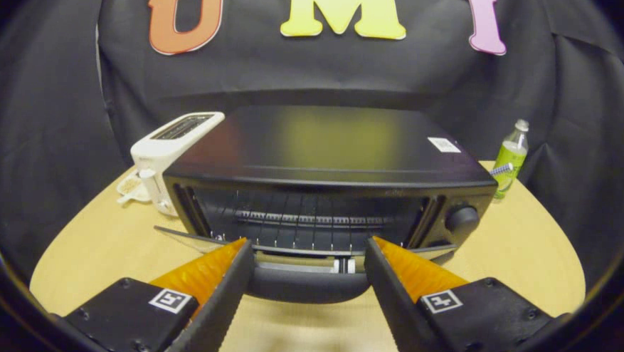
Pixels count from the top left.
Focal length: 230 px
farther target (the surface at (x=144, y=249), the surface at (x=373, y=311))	the surface at (x=144, y=249)
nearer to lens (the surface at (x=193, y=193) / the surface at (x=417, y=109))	the surface at (x=193, y=193)
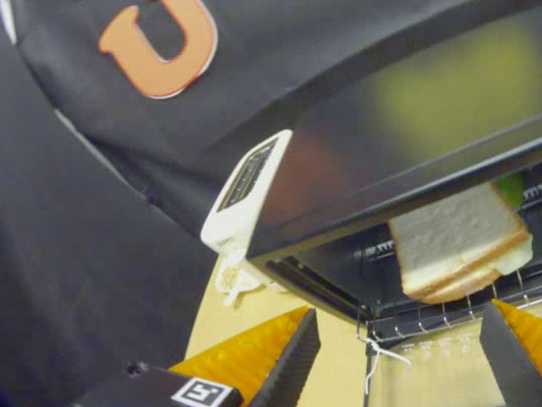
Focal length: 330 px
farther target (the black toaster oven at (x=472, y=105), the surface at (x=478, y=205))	the surface at (x=478, y=205)
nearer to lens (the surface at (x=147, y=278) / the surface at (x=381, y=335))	the surface at (x=381, y=335)
